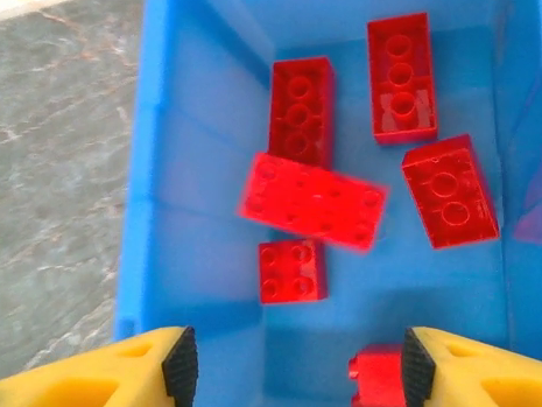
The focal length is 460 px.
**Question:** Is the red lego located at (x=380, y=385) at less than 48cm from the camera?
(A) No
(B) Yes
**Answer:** B

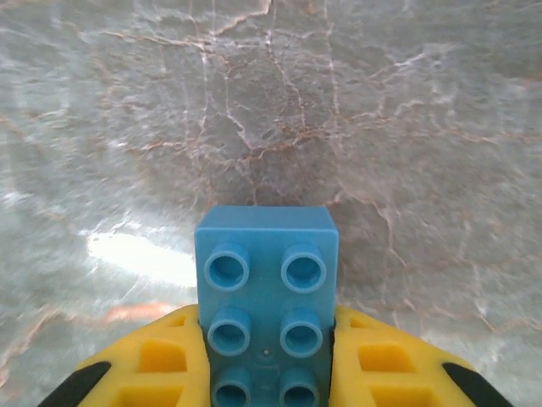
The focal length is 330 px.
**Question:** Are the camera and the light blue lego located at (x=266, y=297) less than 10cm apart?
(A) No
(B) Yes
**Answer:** B

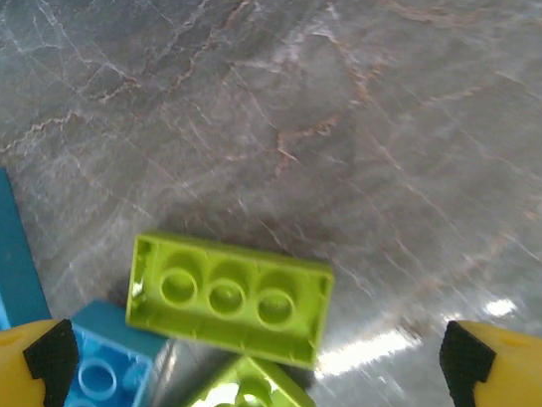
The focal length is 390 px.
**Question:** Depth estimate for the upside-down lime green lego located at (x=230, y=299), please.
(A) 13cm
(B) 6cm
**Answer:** A

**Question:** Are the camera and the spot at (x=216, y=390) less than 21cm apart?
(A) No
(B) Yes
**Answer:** B

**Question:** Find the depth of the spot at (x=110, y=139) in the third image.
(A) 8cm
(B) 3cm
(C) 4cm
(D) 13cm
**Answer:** D

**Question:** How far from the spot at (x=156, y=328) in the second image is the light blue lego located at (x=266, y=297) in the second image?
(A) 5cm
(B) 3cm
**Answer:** B

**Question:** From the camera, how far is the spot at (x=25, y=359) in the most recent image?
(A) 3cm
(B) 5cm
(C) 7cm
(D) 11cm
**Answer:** C

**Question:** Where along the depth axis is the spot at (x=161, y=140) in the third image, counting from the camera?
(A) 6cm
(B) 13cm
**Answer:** B

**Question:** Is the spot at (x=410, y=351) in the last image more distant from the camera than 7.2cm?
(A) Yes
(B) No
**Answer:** A

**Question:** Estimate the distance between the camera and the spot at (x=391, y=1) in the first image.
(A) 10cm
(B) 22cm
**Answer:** B

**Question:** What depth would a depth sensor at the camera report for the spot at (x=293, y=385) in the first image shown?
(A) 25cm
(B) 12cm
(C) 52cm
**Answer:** A

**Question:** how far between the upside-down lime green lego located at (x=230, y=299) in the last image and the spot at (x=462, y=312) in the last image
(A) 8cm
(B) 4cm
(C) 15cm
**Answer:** A

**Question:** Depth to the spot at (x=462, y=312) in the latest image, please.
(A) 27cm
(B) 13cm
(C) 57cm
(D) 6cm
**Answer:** B

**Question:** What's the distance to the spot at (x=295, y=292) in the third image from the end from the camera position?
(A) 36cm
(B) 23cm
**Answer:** B

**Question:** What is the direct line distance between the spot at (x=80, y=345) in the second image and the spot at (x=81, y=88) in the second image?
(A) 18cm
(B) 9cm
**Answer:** B

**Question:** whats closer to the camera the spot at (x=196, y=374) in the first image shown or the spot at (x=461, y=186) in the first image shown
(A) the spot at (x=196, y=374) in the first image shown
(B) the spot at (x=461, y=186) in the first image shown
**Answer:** A

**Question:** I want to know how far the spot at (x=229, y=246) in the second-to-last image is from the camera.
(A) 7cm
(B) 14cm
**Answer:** A

